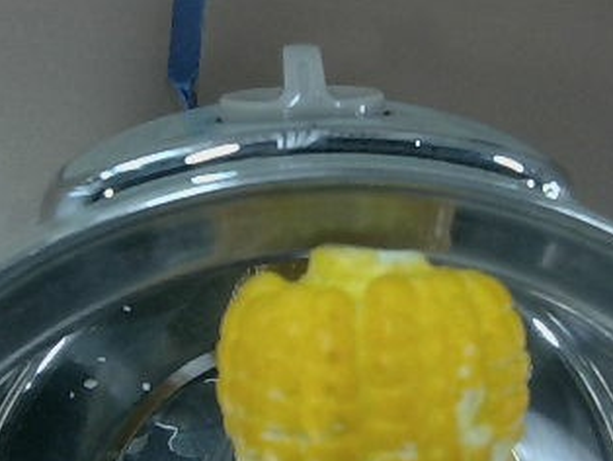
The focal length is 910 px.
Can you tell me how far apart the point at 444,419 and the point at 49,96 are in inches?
7.87

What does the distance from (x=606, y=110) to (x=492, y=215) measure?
150 millimetres

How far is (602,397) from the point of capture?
24.3 centimetres

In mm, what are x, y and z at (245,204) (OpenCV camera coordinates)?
(-12, -5, 169)

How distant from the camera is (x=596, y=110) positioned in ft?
0.992

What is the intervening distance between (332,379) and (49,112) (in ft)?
0.615

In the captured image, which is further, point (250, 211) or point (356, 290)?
point (250, 211)

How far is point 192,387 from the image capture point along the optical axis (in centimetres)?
25.7

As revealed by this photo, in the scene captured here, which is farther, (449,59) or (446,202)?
(449,59)

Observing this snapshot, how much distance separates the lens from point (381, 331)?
0.140 metres

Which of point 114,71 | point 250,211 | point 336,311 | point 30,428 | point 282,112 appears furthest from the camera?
point 114,71

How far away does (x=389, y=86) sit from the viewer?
0.297 meters

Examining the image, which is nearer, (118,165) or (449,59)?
(118,165)

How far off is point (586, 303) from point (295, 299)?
6.7 centimetres

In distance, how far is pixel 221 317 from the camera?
0.798 ft

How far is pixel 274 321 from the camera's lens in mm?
145

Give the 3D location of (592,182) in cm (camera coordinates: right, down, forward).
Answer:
(9.6, -1.6, 30.5)

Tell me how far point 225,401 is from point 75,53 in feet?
0.567

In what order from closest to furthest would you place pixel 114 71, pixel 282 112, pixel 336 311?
pixel 336 311, pixel 282 112, pixel 114 71

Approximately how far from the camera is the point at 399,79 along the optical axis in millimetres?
297

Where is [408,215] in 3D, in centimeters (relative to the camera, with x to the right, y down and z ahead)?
(1.9, -0.3, 17.2)

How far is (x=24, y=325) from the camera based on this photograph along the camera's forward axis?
17.0 cm

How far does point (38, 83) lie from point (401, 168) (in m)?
0.163
